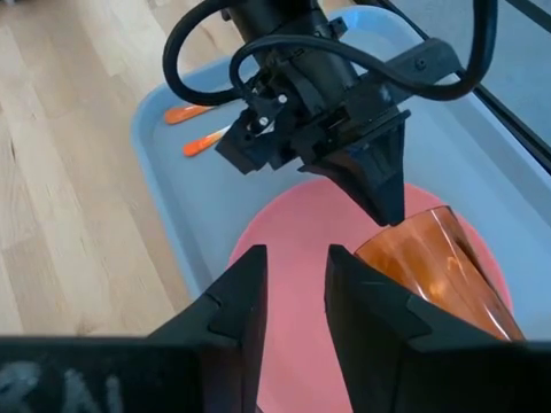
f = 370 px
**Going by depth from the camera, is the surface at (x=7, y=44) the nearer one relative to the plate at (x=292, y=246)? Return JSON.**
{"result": false}

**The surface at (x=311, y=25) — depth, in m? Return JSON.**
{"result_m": 0.251}

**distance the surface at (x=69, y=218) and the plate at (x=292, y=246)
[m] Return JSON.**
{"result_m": 0.246}

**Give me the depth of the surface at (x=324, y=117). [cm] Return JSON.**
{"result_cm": 25.0}

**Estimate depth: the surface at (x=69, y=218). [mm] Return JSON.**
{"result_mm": 401}

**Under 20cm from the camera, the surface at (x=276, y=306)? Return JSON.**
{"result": false}

